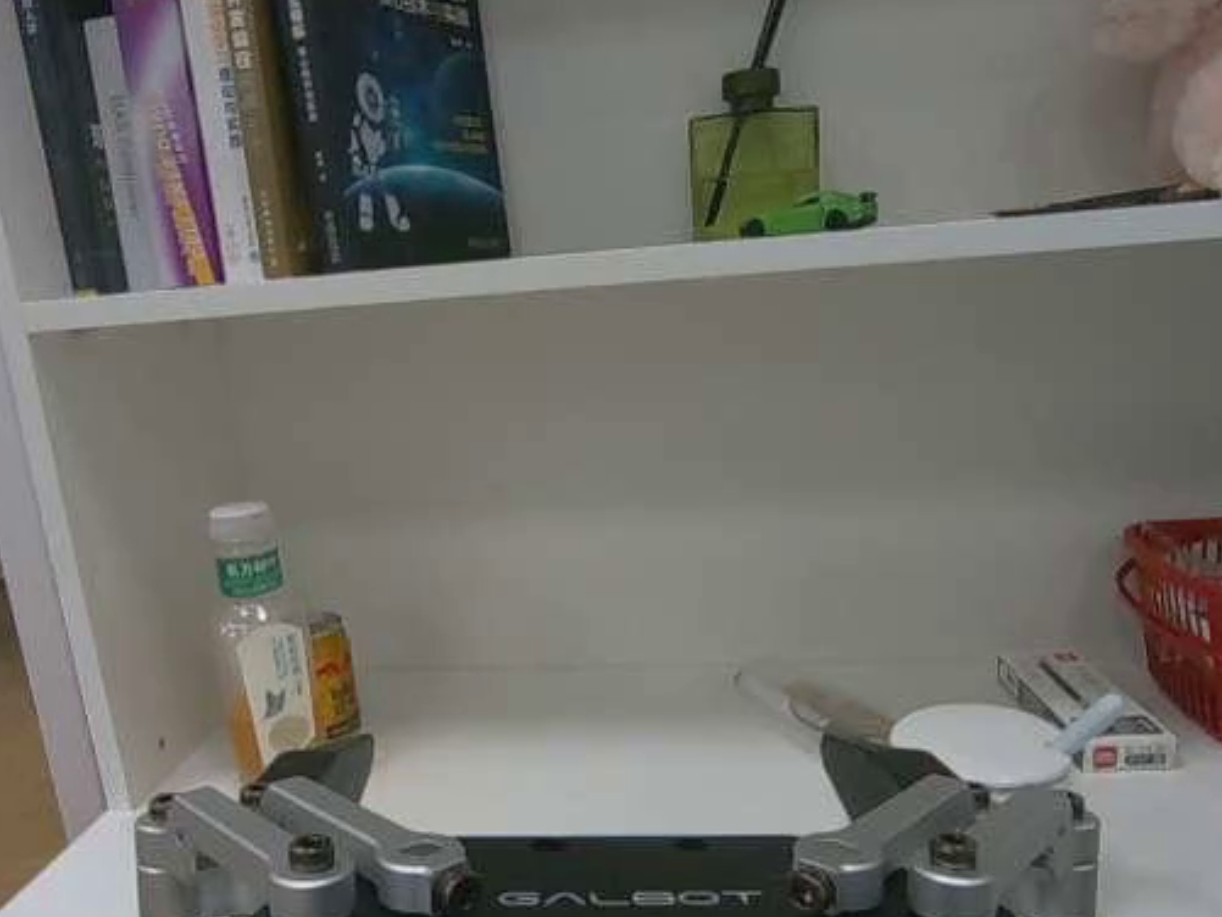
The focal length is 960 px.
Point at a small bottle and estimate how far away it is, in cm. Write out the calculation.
Pixel: (262, 627)
Edge pixels: (218, 643), (308, 637)
Size in the image = √((308 - 218)² + (643 - 637)²) = 90 px
Actual size ≈ 5.6 cm
Distance = focal length · actual size / size in the image = 960 · 5.6 / 90 = 59.7 cm
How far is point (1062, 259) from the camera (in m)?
0.56
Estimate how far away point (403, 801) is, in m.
0.64
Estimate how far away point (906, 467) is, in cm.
73.7
